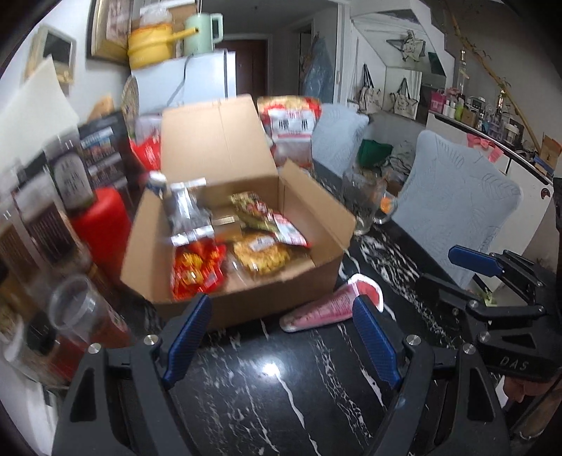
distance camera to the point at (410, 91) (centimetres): 174.5
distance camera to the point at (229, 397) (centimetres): 19.3
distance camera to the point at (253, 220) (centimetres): 35.1
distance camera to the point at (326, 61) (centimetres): 158.6
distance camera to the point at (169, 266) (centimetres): 30.5
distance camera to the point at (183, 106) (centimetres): 42.0
